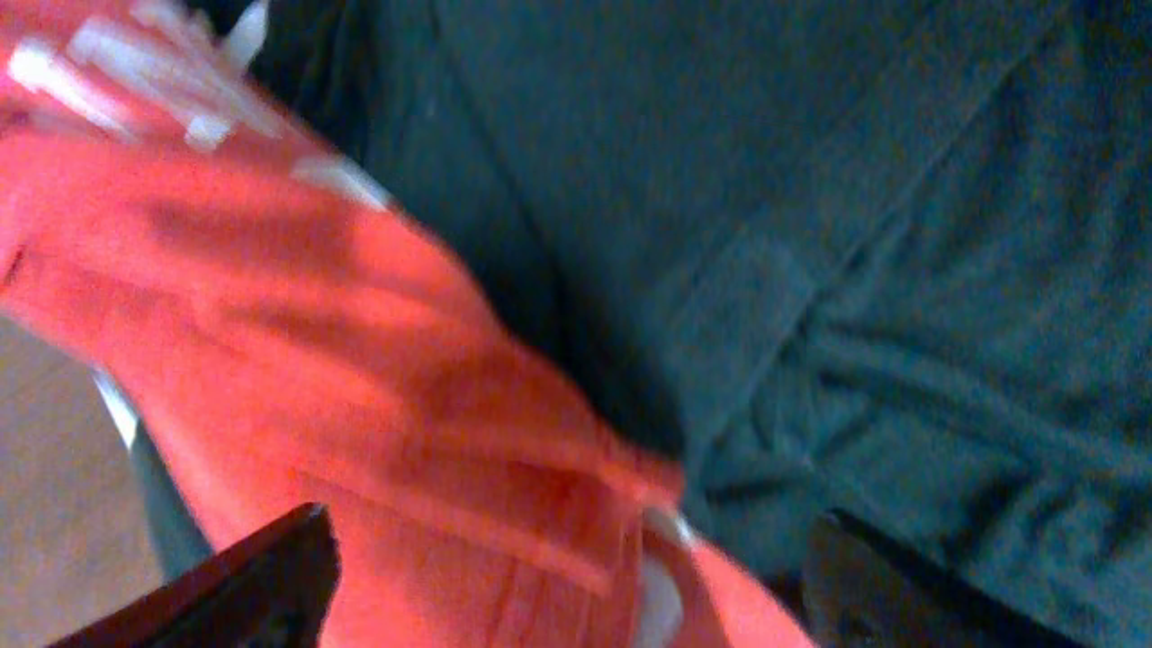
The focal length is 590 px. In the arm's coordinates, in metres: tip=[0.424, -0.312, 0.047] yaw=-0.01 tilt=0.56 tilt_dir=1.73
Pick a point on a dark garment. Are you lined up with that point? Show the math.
Dark garment: at (789, 206)
Where the gripper would land: (592, 489)
Gap right in the picture ≈ 0.048 m
Gap up in the picture ≈ 0.068 m
Picture right, in the arm's axes = (cos(yaw), sin(yaw)) = (cos(-0.01), sin(-0.01)) = (1.000, -0.010)
Picture up, in the arm's axes = (-sin(yaw), cos(yaw)) = (0.010, 1.000)
Move = gap right * picture right + gap up * picture up = 0.048 * (1.000, -0.010) + 0.068 * (0.010, 1.000) = (0.049, 0.068) m
Target = tip + move = (0.424, -0.312) + (0.049, 0.068) = (0.473, -0.244) m
Length of the move = sqrt(0.049^2 + 0.068^2) = 0.084 m
Lined up (within 0.02 m)? 0.084 >= 0.02, so no
